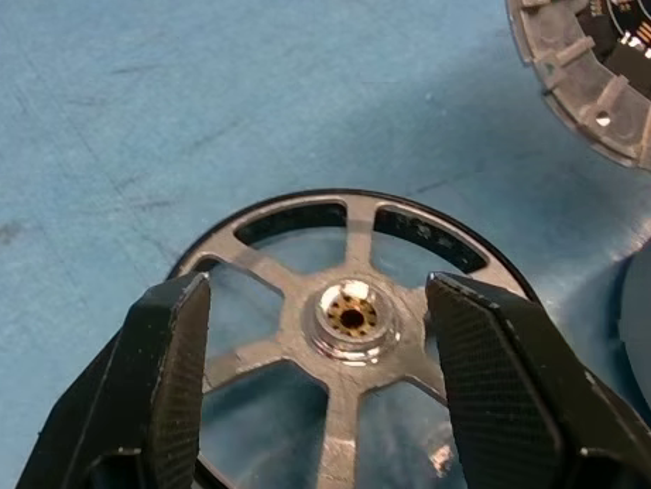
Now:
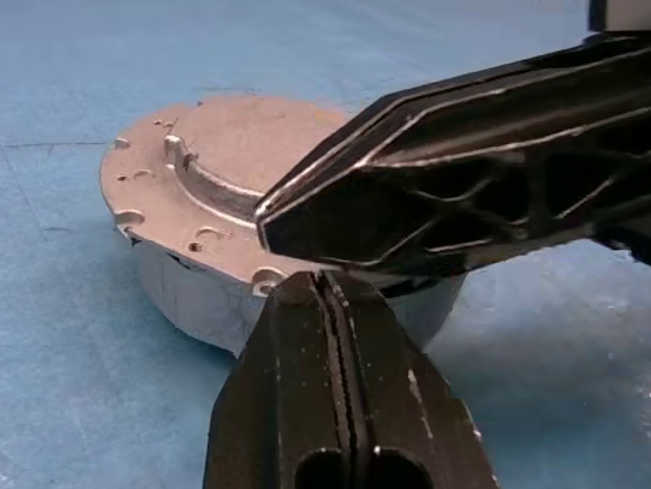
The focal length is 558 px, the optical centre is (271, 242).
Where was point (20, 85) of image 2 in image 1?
[281, 86]
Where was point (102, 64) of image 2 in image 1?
[346, 13]
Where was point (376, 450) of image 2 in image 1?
on the gripper
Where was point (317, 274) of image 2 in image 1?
on the gripper
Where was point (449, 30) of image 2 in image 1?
out of view
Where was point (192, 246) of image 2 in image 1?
out of view
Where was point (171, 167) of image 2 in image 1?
out of view
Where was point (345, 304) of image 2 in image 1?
on the gripper
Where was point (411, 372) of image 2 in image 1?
on the gripper
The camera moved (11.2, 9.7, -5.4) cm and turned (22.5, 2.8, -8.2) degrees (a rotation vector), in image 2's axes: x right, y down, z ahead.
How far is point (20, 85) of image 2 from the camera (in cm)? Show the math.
In image 1: (281, 86)
Lens distortion: small
Corrected for the turn = (281, 86) rotated by (-22.5, -2.8, 8.2) degrees = (260, 310)
Parallax in x = 260 - 20 = 240 px
Pixels from centre = 260 - 271 = -11 px
Depth = (focal length · move right - pixels from centre · move ahead) / parallax = (558 · 11.2 - (-11) · (-5.4)) / 240 = (6249.6 - 59.4) / 240 = 6190.2 / 240 = 25.8 cm
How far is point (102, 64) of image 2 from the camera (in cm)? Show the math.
In image 1: (346, 13)
Lens distortion: small
Corrected for the turn = (346, 13) rotated by (-22.5, -2.8, 8.2) degrees = (328, 254)
Parallax in x = 328 - 102 = 226 px
Pixels from centre = 328 - 271 = 57 px
Depth = (focal length · move right - pixels from centre · move ahead) / parallax = (558 · 11.2 - 57 · (-5.4)) / 226 = (6249.6 - (-307.8)) / 226 = 6557.4 / 226 = 29.0 cm
